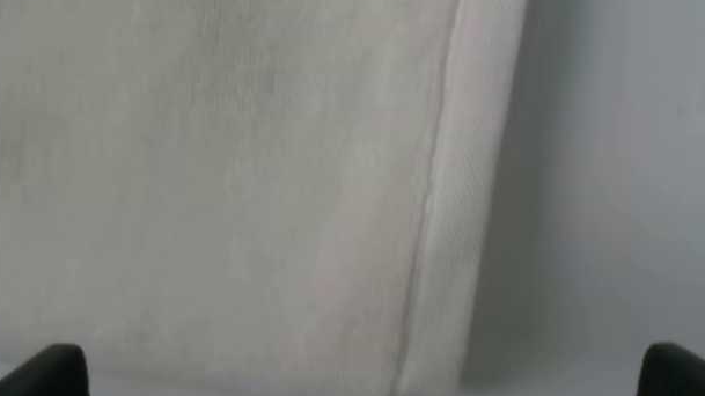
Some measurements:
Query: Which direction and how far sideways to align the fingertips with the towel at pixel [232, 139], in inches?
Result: 1.3 to the left
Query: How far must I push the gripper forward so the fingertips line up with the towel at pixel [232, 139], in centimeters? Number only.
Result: 9.9
